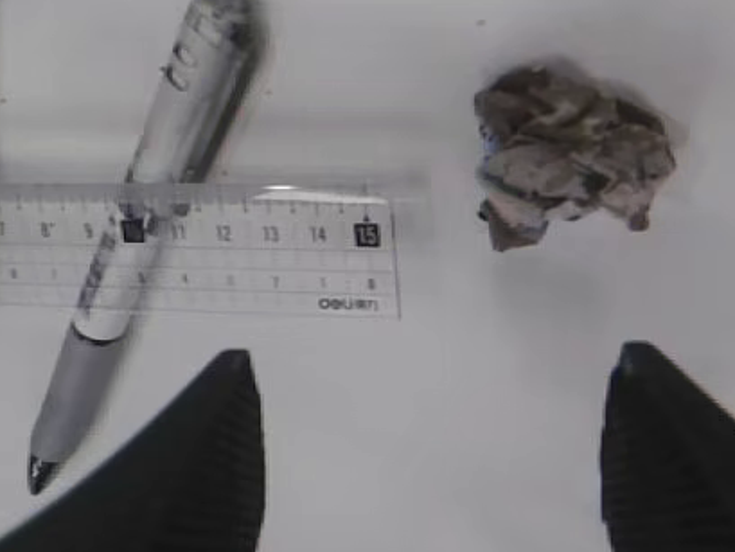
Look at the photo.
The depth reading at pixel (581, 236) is 17.4cm.
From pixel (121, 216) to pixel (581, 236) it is 9.5cm.
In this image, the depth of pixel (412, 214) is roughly 18.2cm.
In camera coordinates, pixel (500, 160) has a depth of 14.8cm.
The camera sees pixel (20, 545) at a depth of 7.9cm.
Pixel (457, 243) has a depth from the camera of 18.2cm.
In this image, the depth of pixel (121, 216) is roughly 18.8cm.
